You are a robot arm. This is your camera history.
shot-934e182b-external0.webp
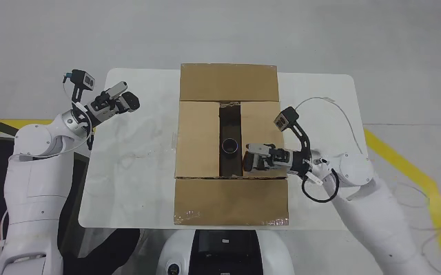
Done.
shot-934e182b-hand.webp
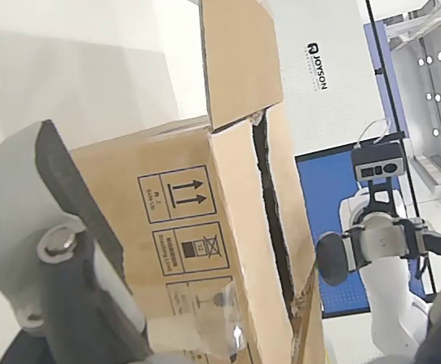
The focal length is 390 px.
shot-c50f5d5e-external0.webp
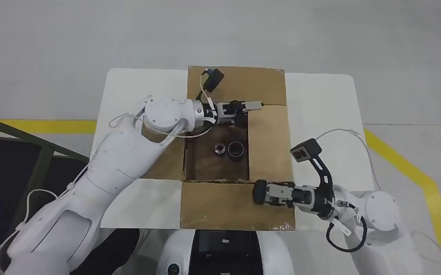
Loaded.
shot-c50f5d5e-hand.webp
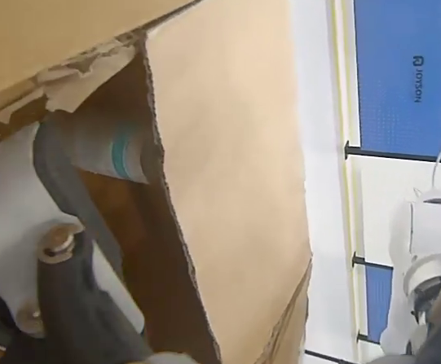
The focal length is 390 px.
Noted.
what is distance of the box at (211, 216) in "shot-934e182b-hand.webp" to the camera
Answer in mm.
255

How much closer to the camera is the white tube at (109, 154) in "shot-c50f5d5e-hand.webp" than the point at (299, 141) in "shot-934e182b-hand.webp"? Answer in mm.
2888

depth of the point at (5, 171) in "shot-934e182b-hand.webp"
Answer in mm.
100

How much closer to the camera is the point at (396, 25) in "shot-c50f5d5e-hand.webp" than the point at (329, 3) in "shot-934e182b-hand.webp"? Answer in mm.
754

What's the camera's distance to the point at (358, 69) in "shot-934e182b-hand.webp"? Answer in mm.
2788

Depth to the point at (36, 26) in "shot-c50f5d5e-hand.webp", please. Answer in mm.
88

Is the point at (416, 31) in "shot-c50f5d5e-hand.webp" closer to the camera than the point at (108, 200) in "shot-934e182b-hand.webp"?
no

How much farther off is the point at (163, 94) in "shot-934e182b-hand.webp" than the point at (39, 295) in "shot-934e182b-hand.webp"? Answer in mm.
466

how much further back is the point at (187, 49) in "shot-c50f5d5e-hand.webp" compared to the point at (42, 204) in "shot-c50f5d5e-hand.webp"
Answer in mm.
42

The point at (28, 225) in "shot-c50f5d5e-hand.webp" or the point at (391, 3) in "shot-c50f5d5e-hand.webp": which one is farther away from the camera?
point at (391, 3) in "shot-c50f5d5e-hand.webp"

